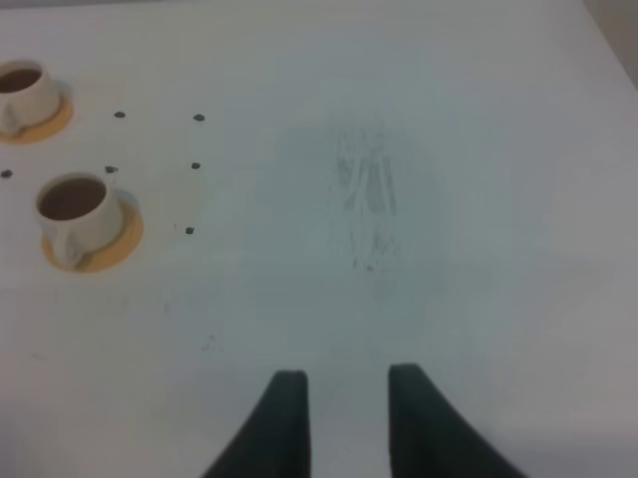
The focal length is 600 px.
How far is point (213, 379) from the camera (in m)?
0.384
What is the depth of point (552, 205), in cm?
46.9
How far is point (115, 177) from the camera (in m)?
0.504
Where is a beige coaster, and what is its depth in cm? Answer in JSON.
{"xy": [114, 253], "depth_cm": 44.6}
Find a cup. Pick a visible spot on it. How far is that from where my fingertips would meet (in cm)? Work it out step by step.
Where the fingertips would meet: at (340, 397), depth ~ 12.0 cm
Cup: at (78, 213), depth ~ 44.4 cm
Forward = object depth - fingertip depth = 44.4 - 12.0 = 32.4 cm
Right of the fingertips ~ -18.0 cm
Down from the fingertips ~ -5.2 cm
Distance = sqrt(forward**2 + right**2 + down**2) = sqrt(32.4**2 + (-18.0)**2 + (-5.2)**2) = 37.4 cm
